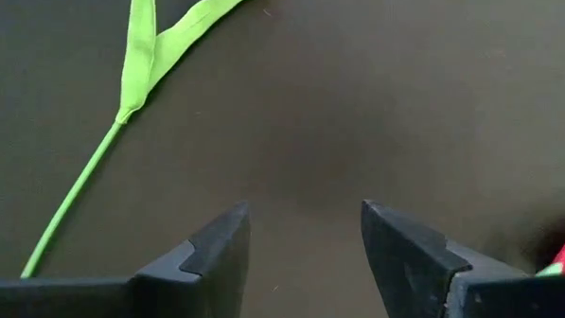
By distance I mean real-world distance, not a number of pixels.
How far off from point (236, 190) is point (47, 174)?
5.33 inches

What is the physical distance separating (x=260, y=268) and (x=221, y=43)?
14.2cm

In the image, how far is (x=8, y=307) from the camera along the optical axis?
0.034m

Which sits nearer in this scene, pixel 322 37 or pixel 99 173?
pixel 322 37

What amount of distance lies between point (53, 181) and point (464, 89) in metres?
0.268

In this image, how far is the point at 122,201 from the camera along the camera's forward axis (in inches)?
8.08

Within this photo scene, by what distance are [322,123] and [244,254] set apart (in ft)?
0.355

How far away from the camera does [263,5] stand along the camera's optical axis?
0.588 feet

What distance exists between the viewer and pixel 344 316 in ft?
0.624

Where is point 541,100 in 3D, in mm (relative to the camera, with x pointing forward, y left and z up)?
(162, -139, 31)

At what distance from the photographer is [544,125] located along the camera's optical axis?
0.535 feet

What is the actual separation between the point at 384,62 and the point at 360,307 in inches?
5.79

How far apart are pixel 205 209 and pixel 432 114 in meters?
0.147

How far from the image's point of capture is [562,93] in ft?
0.526

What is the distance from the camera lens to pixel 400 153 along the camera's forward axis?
0.577 feet

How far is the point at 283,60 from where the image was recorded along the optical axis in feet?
0.593

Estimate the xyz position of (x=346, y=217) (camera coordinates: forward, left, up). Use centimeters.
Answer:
(18.4, -3.9, -3.5)

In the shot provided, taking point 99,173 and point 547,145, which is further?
point 99,173

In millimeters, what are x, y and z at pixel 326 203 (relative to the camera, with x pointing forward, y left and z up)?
(185, -27, -27)

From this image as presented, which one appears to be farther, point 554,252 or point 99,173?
point 99,173

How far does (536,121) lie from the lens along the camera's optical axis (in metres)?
0.164
